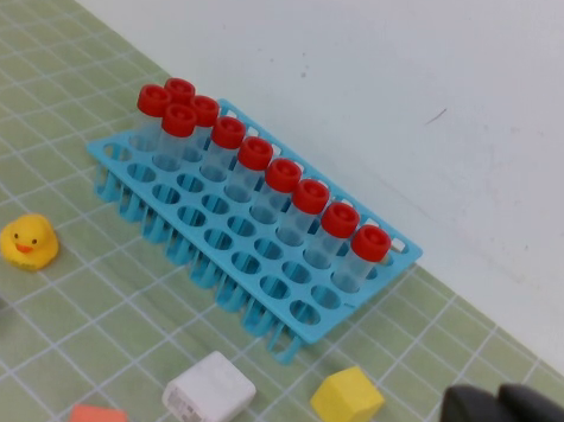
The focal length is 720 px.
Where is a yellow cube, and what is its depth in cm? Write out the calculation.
Location: (347, 400)
Opposite edges: (322, 420), (370, 381)
Apparent span = sqrt((370 - 322)**2 + (420 - 381)**2) = 62 px
Physical span ~ 4.8 cm
Distance from the camera = focal length * physical span / apparent span = 720 * 4.8 / 62 = 55.7 cm
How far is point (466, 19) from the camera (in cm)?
64.9
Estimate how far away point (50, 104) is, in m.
0.784
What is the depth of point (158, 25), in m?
0.898
